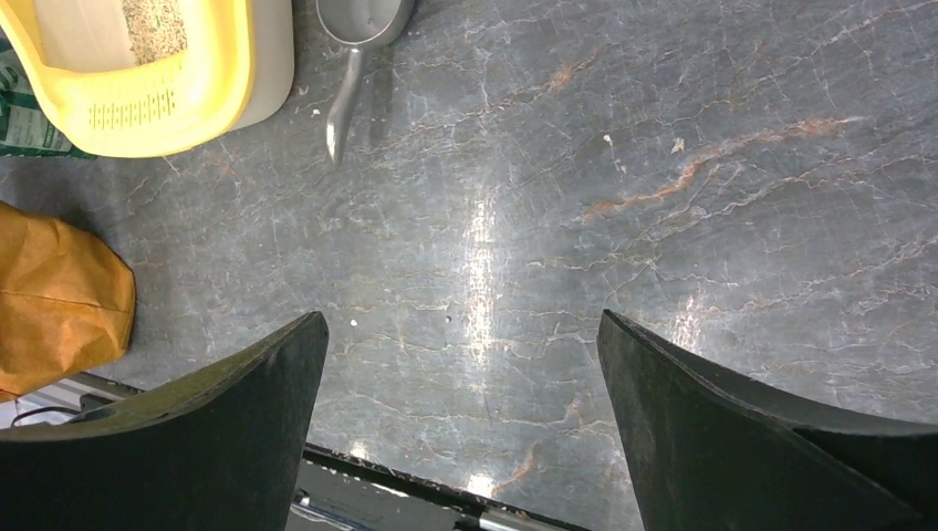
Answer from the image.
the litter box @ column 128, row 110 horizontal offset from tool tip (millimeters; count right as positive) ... -291
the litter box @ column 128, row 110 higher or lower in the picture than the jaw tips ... higher
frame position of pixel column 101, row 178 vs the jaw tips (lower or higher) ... higher
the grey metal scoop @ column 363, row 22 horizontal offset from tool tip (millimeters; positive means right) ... -82
